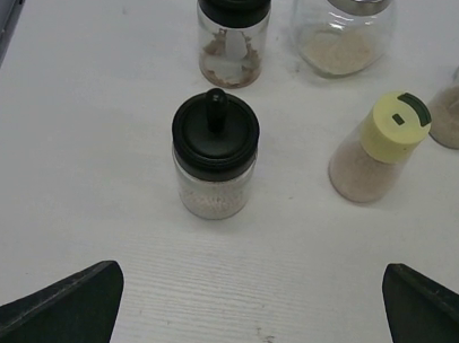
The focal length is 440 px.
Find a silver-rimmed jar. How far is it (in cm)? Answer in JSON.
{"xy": [343, 18], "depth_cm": 38.7}
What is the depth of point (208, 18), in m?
0.363
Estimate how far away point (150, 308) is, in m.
0.366
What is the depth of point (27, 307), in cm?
9.9
